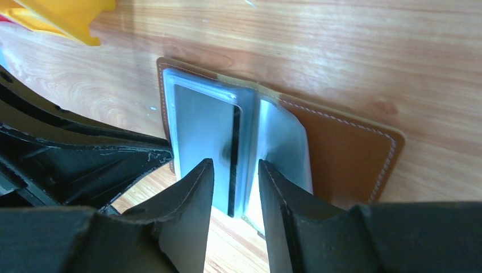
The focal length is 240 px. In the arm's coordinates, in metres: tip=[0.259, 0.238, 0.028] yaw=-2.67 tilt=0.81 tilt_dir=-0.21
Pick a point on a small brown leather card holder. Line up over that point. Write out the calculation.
Small brown leather card holder: pixel (355, 145)
Spot straight below the gripper: (233, 161)
Offset right in the image ≈ 0.065 m
Offset up in the image ≈ 0.025 m
Image right, in the arm's axes = (cos(yaw), sin(yaw)) = (cos(-2.67), sin(-2.67)) = (-0.891, -0.454)
Image up, in the arm's axes = (-sin(yaw), cos(yaw)) = (0.454, -0.891)
Move = offset right × image right + offset up × image up = 0.065 × (-0.891, -0.454) + 0.025 × (0.454, -0.891) = (-0.047, -0.052) m
New position = tip + move = (0.259, 0.238) + (-0.047, -0.052) = (0.212, 0.186) m
Length of the move = √((-0.047)² + (-0.052)²) = 0.070 m
Lined up before the move (within 0.02 m)? 0.070 ≥ 0.02, so no
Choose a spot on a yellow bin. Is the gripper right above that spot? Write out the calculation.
Yellow bin: pixel (59, 17)
Spot straight below the gripper: (233, 161)
Offset right in the image ≈ -0.116 m
Offset up in the image ≈ 0.086 m
Image right, in the arm's axes = (cos(yaw), sin(yaw)) = (cos(-2.67), sin(-2.67)) = (-0.891, -0.454)
Image up, in the arm's axes = (-sin(yaw), cos(yaw)) = (0.454, -0.891)
Move = offset right × image right + offset up × image up = -0.116 × (-0.891, -0.454) + 0.086 × (0.454, -0.891) = (0.142, -0.024) m
New position = tip + move = (0.259, 0.238) + (0.142, -0.024) = (0.401, 0.214) m
Length of the move = √(0.142² + (-0.024)²) = 0.144 m
Lined up (within 0.02 m)? 0.144 ≥ 0.02, so no
